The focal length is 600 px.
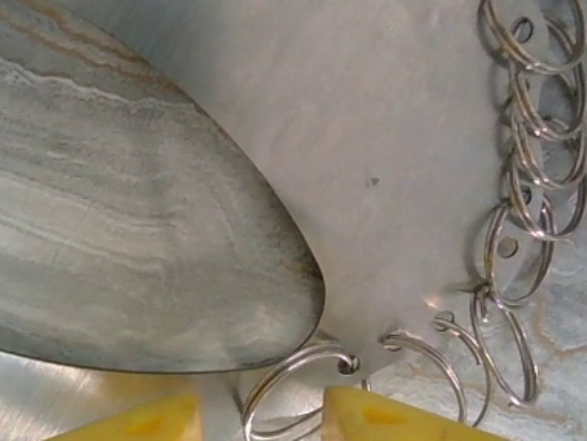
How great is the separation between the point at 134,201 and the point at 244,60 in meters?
0.029

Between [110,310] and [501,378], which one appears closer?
[110,310]

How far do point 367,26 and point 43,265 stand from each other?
6.6 centimetres

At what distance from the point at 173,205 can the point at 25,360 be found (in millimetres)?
35

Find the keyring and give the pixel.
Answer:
(490, 8)

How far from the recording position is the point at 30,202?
0.091 metres

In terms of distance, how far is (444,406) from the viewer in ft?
0.412

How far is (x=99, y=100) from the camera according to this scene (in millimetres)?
90

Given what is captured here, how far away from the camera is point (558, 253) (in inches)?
4.89

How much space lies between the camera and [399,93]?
10.5cm

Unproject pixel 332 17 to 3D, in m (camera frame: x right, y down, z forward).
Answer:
(0.006, -0.033, 0.098)

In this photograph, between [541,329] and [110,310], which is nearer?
[110,310]

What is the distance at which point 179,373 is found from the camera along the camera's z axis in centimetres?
10.6

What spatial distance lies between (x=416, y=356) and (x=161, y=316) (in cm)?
5.1

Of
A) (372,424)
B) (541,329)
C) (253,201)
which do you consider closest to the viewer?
(372,424)

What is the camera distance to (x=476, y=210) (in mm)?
116

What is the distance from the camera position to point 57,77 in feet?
0.288

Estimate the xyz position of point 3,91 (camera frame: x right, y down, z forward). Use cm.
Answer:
(-4.3, -1.9, 8.6)
